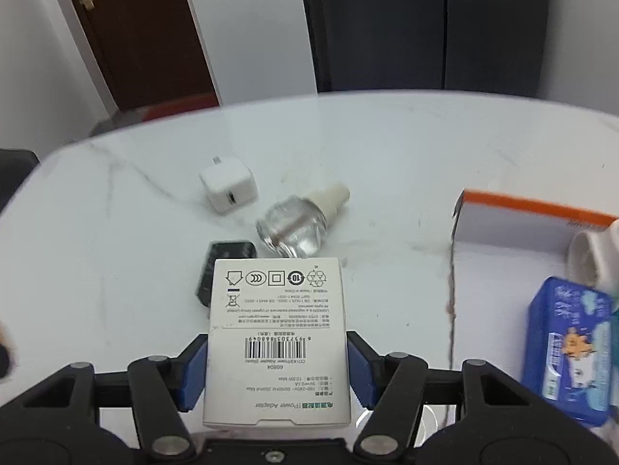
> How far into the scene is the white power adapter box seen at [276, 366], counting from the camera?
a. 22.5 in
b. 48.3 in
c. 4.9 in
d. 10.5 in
c
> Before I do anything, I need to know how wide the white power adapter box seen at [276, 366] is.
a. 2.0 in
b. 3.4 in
a
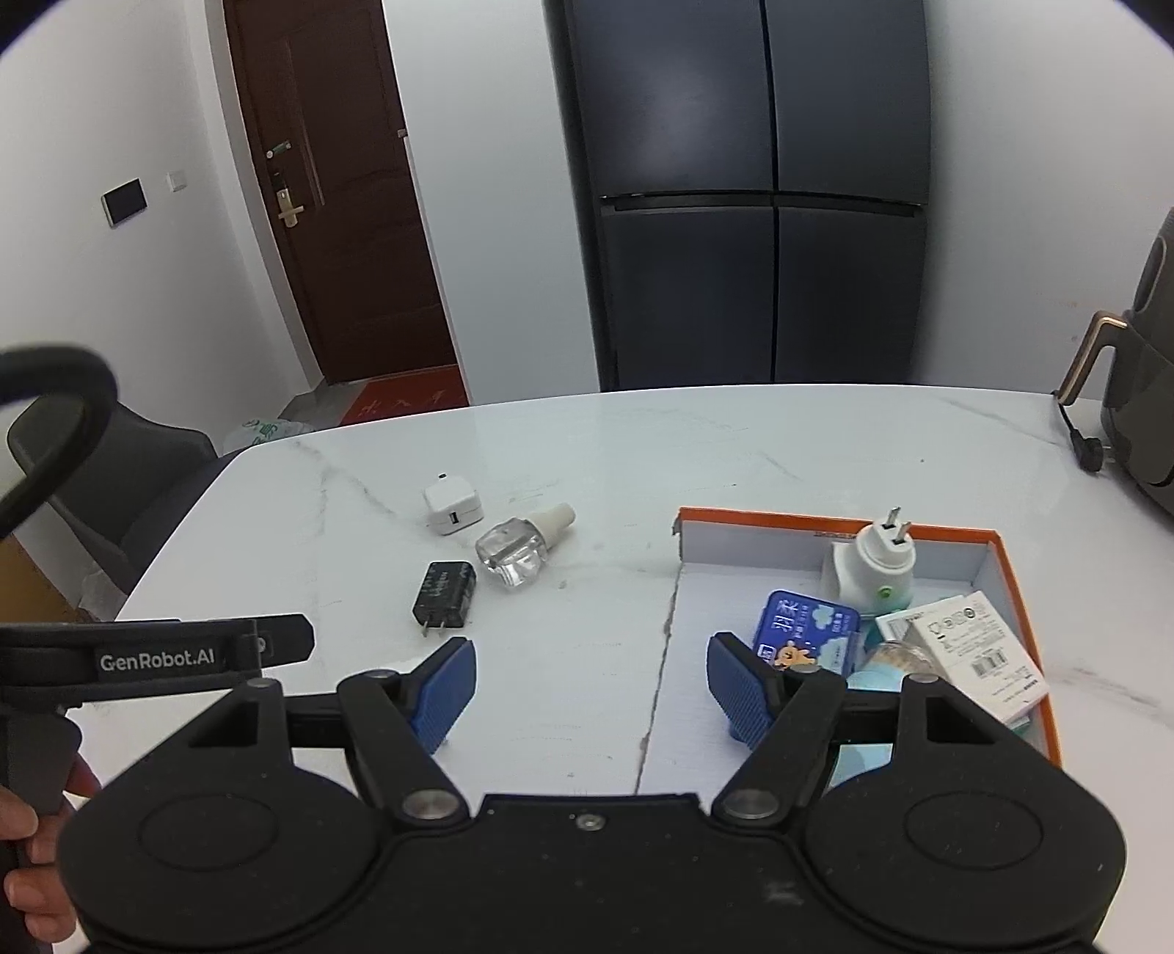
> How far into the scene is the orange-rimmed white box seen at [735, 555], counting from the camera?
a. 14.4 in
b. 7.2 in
a
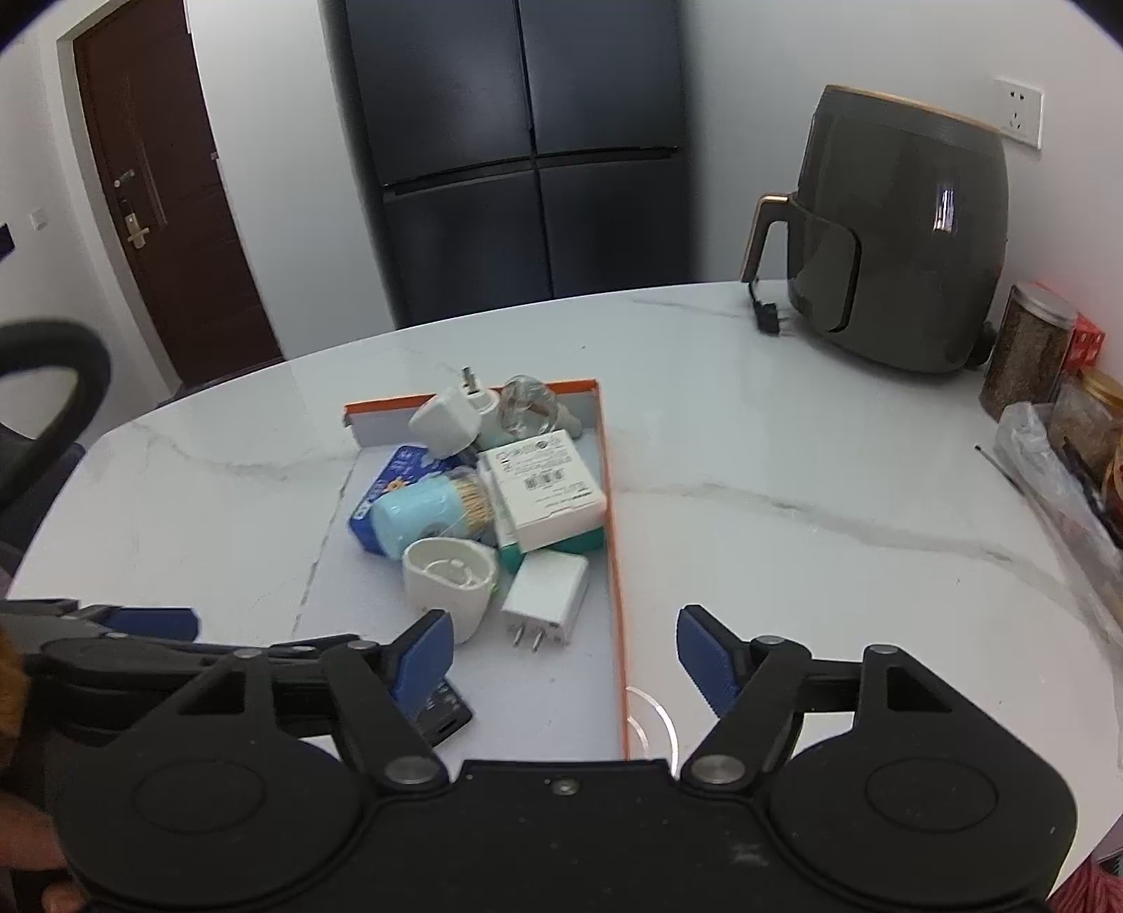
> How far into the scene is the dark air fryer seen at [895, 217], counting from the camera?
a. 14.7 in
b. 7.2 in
a
